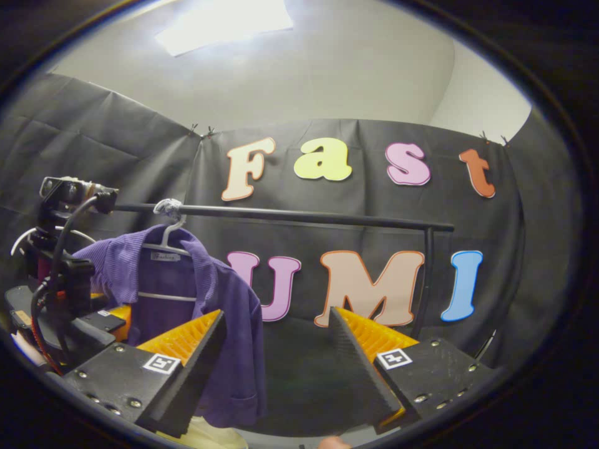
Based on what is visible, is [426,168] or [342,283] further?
[426,168]

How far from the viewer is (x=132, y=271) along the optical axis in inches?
7.80

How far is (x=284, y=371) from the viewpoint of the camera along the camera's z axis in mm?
544

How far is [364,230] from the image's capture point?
654mm

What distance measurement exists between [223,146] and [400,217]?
0.97 metres

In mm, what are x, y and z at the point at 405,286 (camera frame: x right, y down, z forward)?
(353, 222, 551)

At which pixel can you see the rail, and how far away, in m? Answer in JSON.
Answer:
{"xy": [286, 215], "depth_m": 0.302}

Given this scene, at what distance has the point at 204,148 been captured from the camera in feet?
3.33

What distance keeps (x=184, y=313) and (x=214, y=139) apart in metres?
1.12

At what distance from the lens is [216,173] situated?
91.2 cm

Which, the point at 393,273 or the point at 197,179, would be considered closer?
the point at 393,273

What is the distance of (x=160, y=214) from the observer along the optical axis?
0.28 meters

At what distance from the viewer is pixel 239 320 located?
350 mm

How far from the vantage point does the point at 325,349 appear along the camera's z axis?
55.4 cm

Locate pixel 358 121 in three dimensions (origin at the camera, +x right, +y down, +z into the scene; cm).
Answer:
(31.4, -58.6, 84.7)

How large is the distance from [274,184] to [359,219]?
56.4cm

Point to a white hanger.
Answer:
[166,247]

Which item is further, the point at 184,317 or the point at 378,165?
the point at 378,165

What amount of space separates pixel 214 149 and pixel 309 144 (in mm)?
551
